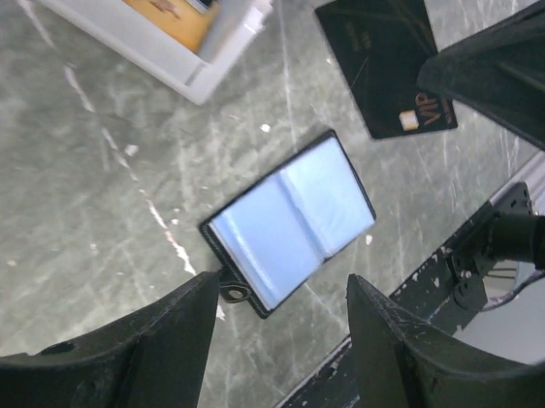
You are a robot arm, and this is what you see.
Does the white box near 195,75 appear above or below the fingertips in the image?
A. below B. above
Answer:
B.
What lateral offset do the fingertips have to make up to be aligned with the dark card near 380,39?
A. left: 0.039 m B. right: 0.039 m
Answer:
B.
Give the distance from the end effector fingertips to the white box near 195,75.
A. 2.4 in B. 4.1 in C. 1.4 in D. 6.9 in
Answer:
D.
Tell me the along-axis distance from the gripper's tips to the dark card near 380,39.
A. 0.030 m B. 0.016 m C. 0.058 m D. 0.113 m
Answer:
D.
